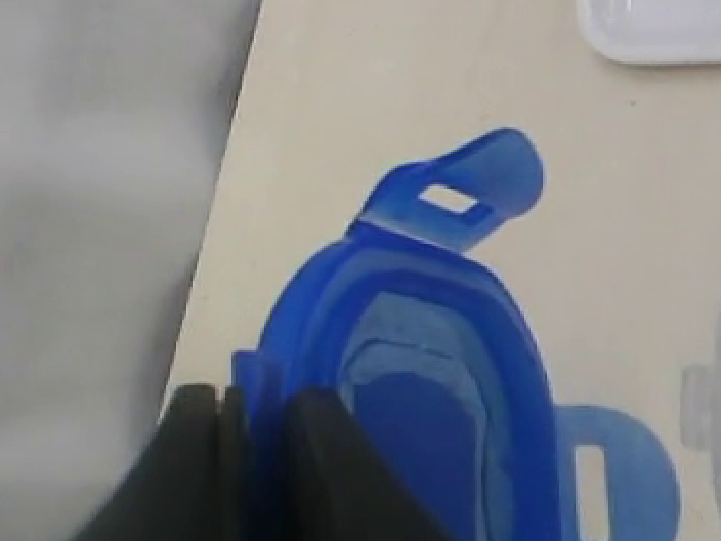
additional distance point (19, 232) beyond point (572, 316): 0.083m
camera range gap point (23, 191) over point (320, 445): 0.379m
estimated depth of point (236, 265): 0.534m
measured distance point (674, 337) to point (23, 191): 0.303m
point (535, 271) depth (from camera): 0.415m
